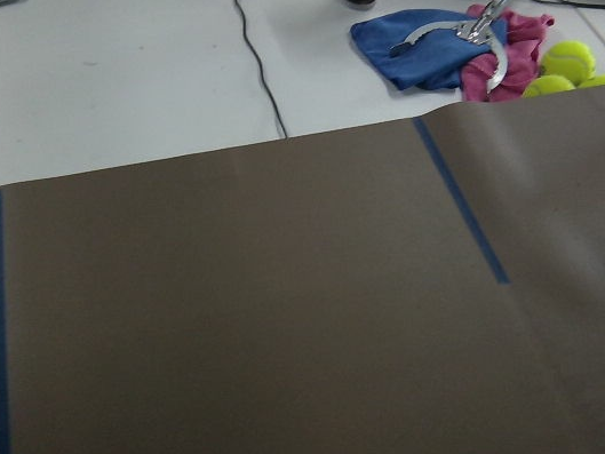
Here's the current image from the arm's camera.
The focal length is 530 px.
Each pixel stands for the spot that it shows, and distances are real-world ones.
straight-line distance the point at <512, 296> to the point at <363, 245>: 132 mm
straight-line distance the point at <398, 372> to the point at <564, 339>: 141 mm
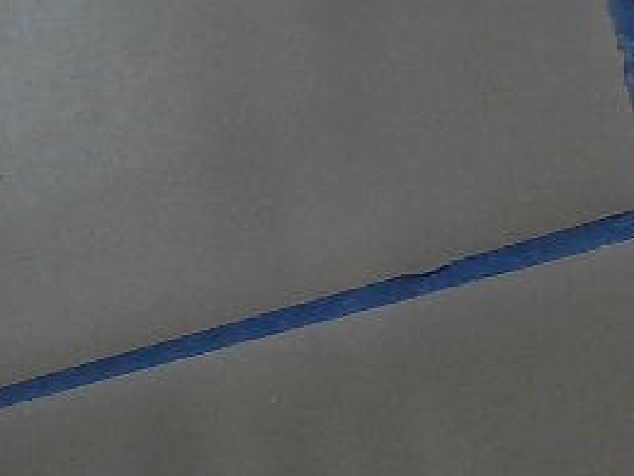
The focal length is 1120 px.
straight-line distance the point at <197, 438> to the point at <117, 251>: 98 mm
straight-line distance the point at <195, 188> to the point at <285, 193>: 49 mm
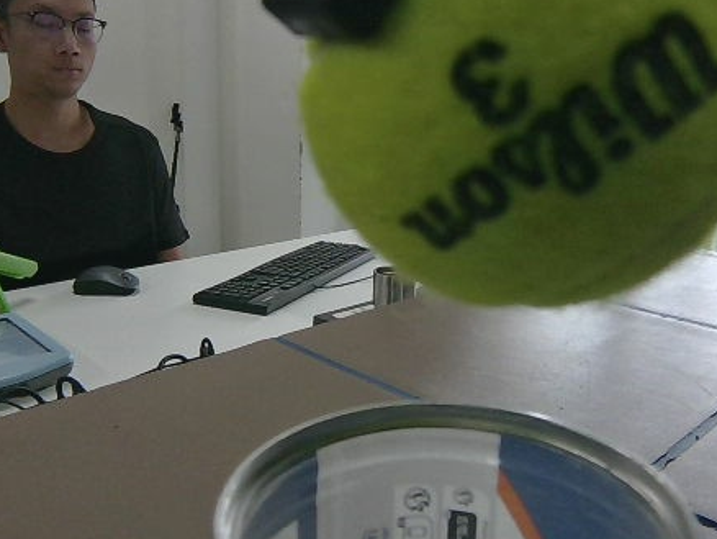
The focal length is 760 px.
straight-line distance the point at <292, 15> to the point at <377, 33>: 16 mm
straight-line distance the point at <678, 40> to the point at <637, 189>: 25 mm
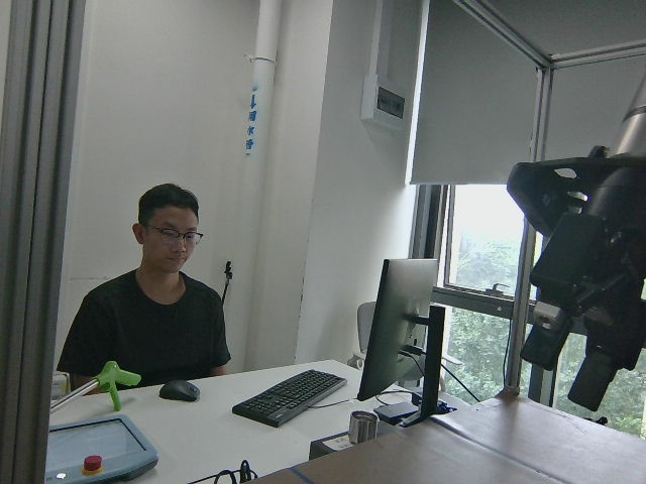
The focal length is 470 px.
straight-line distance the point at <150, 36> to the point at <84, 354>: 1809 mm
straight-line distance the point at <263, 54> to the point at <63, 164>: 2294 mm
